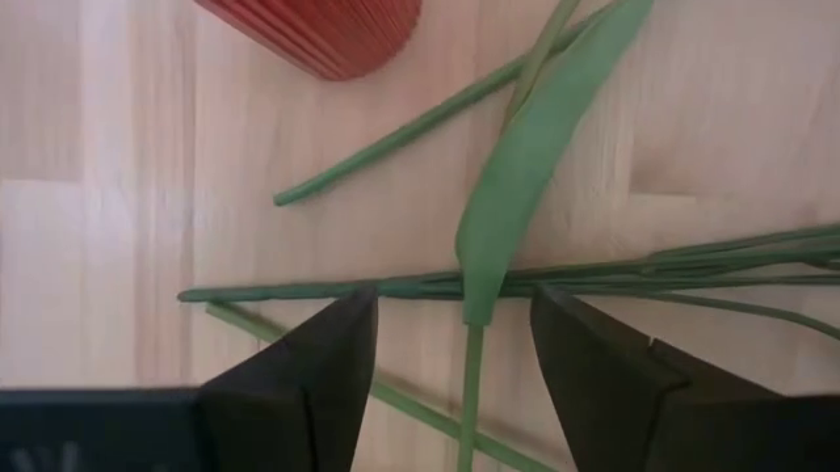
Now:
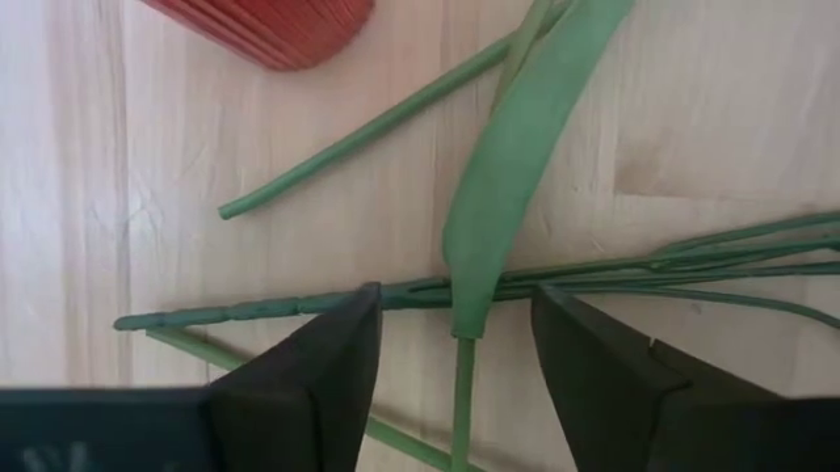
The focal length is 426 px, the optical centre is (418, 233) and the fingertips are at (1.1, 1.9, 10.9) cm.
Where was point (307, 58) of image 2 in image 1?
[357, 68]
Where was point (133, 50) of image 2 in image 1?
[203, 61]
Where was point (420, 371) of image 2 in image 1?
[449, 350]
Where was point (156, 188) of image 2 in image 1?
[219, 181]
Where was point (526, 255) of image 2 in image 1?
[541, 253]
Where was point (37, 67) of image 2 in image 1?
[121, 76]
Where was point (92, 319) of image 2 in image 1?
[158, 294]
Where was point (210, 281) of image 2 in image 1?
[262, 261]
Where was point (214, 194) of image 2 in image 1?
[270, 185]
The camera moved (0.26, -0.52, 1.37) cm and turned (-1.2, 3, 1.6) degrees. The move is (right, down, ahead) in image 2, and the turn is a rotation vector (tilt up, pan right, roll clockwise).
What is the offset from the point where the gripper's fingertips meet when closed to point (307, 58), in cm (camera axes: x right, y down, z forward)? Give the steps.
Match in image 1: (357, 68)
Lens distortion: small
Without the rotation = (357, 68) rotated by (1.2, -3, -1.6) degrees = (329, 58)
Shift in x = 329 - 307 = 22 px
Pixels from centre = 329 - 418 = -89 px
Depth = (focal length * move right - pixels from centre * move ahead) / shift = (426 * 0.26 - (-89) * 1.37) / 22 = (110.76 - (-121.93)) / 22 = 232.69 / 22 = 10.6 cm
Right of the camera = (x - centre x) * depth / focal length = (307 - 418) * 10.6 / 426 = -2.8 cm
Down from the camera = (y - centre y) * depth / focal length = (58 - 233) * 10.6 / 426 = -4.4 cm
Offset = (right, down, depth) - fingertips = (-2.8, -4.4, 10.6) - (1.1, 1.9, 10.9) = (-3.9, -6.3, -0.3) cm
Between the fingers? no
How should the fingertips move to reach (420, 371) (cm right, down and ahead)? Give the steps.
Match in image 1: (449, 350)
Lens distortion: small
Without the rotation = (449, 350) rotated by (1.2, -3, -1.6) degrees = (430, 340)
Shift in y = 340 - 371 = -31 px
Pixels from centre = 340 - 233 = 107 px
Depth = (focal length * move down - pixels from centre * move ahead) / shift = (426 * (-0.52) - 107 * 1.37) / (-31) = (-221.52 - 146.59) / (-31) = -368.11 / (-31) = 11.9 cm
Right of the camera = (x - centre x) * depth / focal length = (420 - 418) * 11.9 / 426 = 0.1 cm
Down from the camera = (y - centre y) * depth / focal length = (371 - 233) * 11.9 / 426 = 3.9 cm
Offset = (right, down, depth) - fingertips = (0.1, 3.9, 11.9) - (1.1, 1.9, 10.9) = (-1.0, 2.0, 1.0) cm
Between the fingers? no
